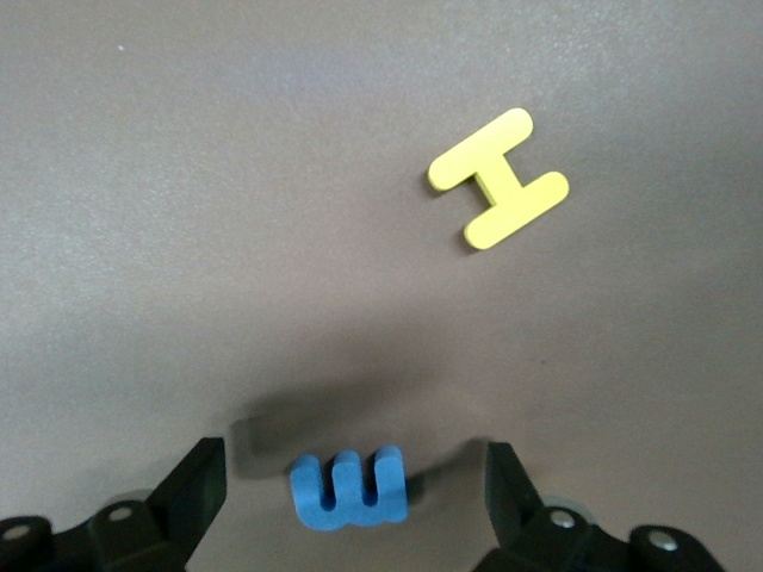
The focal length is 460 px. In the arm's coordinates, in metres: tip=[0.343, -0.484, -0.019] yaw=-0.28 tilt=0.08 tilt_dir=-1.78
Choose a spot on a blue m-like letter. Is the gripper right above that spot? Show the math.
Blue m-like letter: pixel (349, 489)
Where the gripper would land: (356, 465)
Error right in the picture ≈ -0.001 m
Error up in the picture ≈ 0.003 m
Picture right, in the arm's axes = (cos(yaw), sin(yaw)) = (cos(-0.28), sin(-0.28)) = (0.961, -0.276)
Picture up, in the arm's axes = (-sin(yaw), cos(yaw)) = (0.276, 0.961)
Move = error right * picture right + error up * picture up = -0.001 * (0.961, -0.276) + 0.003 * (0.276, 0.961) = (0.000, 0.003) m
Goal = tip + move = (0.343, -0.484) + (0.000, 0.003) = (0.343, -0.481) m
Length of the move = sqrt(0.000^2 + 0.003^2) = 0.003 m
Lined up (within 0.02 m)? 0.003 < 0.02, so yes
